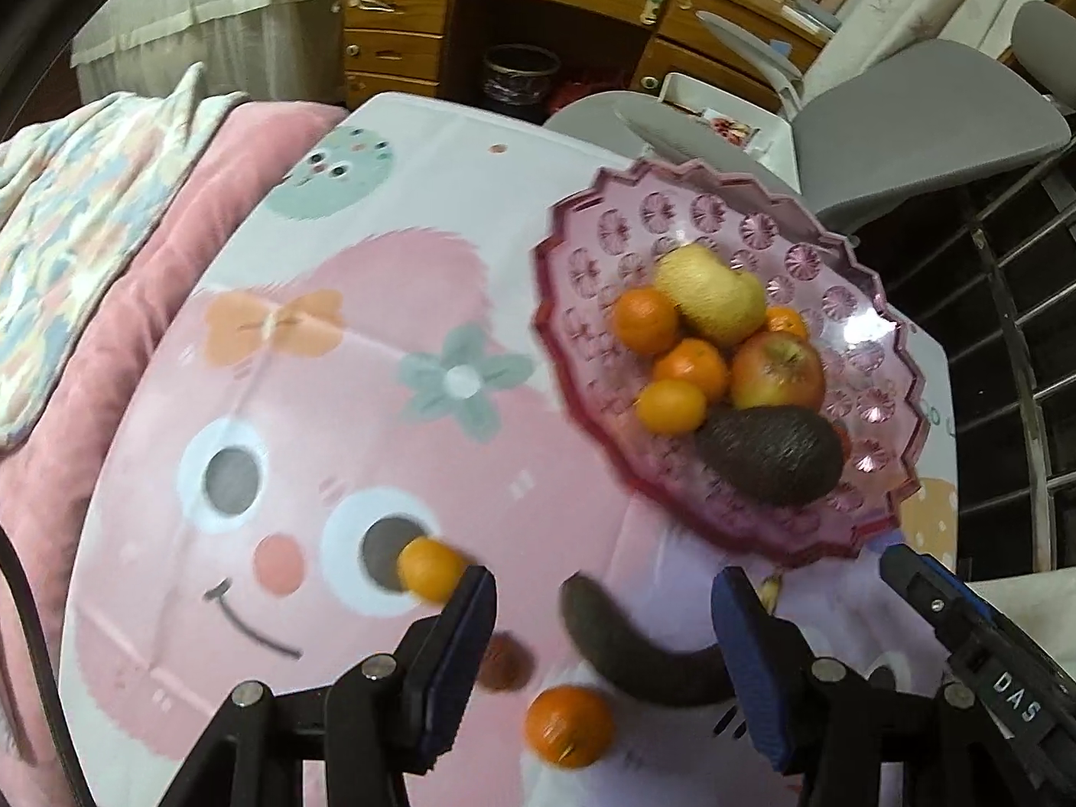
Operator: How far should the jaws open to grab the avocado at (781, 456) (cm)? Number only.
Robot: 5.0
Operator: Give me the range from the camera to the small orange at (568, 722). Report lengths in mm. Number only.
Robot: 193
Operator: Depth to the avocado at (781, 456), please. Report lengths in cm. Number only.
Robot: 22.2
